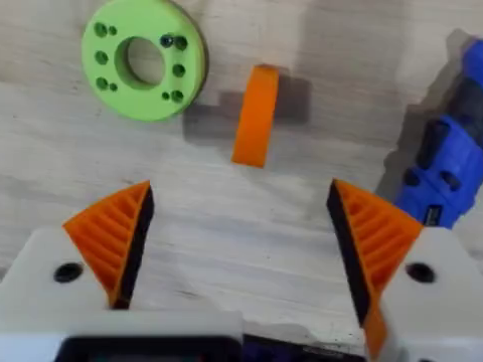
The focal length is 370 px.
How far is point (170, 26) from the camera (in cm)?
25.0
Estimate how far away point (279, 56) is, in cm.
27.0
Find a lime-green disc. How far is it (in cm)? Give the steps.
Location: (128, 19)
Opposite edges: (83, 60), (205, 60)
Apparent span = 205 − 83 = 122 px
Real span ≈ 9.0 cm
Distance from the camera = focal length × real span / apparent span = 370 × 9.0 / 122 = 27.3 cm
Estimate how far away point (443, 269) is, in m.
0.110
